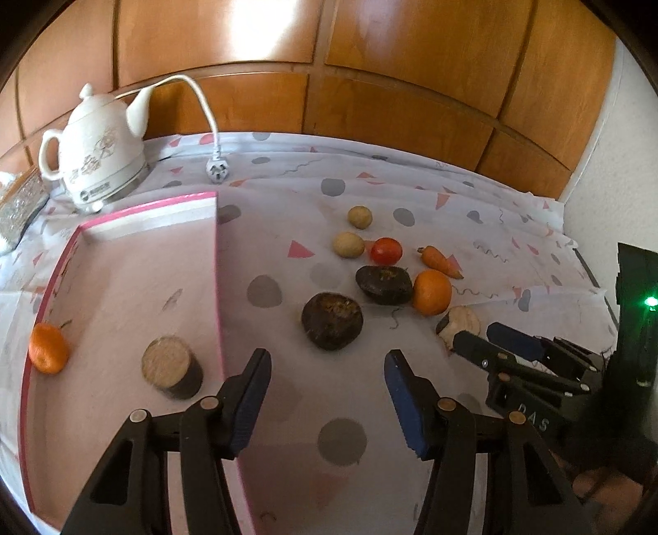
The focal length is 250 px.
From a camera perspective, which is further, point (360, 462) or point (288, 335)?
point (288, 335)

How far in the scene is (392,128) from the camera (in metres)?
0.39

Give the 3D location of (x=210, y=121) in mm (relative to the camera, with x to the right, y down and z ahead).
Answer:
(-149, -211, 249)

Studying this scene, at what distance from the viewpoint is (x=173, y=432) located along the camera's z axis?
0.202 ft

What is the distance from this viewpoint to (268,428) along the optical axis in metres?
0.13

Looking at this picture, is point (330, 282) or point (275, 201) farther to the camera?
point (275, 201)

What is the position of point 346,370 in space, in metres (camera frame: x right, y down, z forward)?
(0.014, 0.058, 0.168)

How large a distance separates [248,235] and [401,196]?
210 millimetres

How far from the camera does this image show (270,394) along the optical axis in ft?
0.49

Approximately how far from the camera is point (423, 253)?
0.837 feet

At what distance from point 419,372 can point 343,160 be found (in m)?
0.33

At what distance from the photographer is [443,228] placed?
12.31 inches

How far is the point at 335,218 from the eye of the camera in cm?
27.6

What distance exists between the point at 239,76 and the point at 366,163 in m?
0.27

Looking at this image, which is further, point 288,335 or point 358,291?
point 358,291

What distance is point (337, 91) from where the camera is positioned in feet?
1.10

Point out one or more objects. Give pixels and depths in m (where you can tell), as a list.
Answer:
- patterned box [21, 202]
- white ceramic kettle [101, 154]
- tomato [385, 251]: 0.232 m
- small mandarin [48, 348]
- pink-rimmed tray [123, 264]: 0.189 m
- carrot [439, 260]: 0.250 m

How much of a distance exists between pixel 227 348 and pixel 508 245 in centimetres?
41.2
